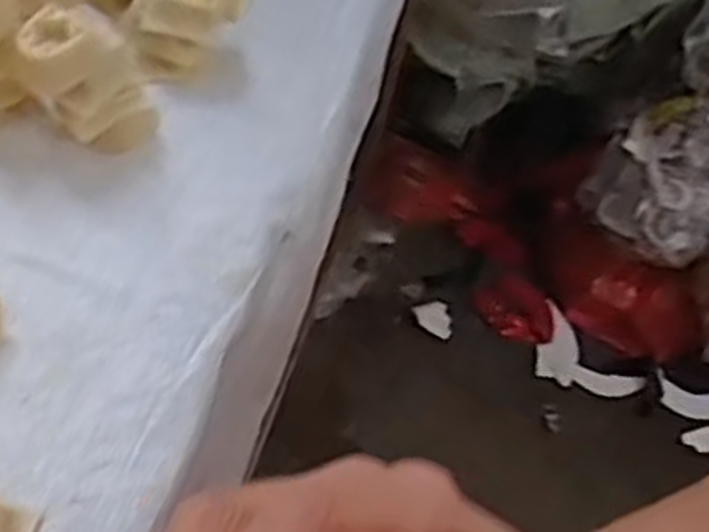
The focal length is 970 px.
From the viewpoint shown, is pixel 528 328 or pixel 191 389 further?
pixel 528 328

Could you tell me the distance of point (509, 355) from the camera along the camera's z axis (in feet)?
4.302

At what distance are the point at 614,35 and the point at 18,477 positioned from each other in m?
1.038

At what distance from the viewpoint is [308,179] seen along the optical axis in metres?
0.490

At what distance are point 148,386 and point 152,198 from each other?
0.101 m

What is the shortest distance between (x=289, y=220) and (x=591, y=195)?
904 mm

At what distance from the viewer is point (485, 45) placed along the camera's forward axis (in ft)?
3.966

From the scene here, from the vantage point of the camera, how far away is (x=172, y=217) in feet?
1.512

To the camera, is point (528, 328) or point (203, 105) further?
point (528, 328)

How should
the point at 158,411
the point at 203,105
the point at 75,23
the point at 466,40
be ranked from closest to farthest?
the point at 158,411, the point at 75,23, the point at 203,105, the point at 466,40

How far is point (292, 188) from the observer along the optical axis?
0.482 m

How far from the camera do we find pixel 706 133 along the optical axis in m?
1.241

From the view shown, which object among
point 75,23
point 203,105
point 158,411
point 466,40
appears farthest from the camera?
point 466,40

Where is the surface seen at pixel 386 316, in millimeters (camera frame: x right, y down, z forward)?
(40, 68, 1309)

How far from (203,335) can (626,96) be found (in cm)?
106.1

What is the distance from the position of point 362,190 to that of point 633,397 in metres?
0.449

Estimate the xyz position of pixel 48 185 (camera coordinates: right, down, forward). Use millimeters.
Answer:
(-148, -40, 464)

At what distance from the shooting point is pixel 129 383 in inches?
16.17

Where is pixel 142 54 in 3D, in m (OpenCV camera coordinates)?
(-0.110, -0.108, 0.507)

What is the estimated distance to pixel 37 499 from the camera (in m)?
0.370

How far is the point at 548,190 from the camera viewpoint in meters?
1.406

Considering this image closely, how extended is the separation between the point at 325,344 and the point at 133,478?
86.2cm

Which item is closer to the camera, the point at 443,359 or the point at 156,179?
the point at 156,179
